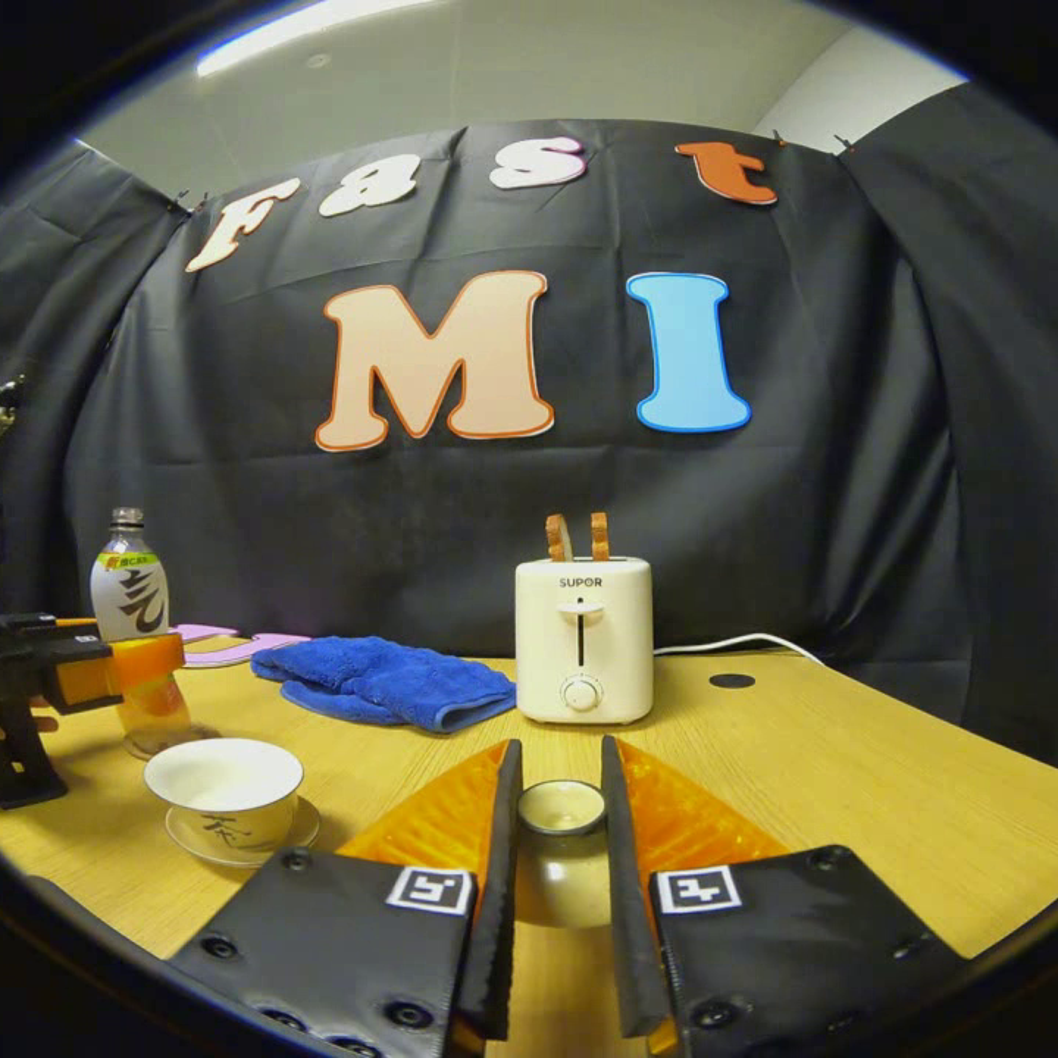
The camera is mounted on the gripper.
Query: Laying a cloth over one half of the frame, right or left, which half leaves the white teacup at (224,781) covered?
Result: left
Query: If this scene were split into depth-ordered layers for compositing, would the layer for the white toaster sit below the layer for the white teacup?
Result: yes
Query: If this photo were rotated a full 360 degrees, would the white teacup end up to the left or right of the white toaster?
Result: left
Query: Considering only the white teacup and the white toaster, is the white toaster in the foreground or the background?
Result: the background
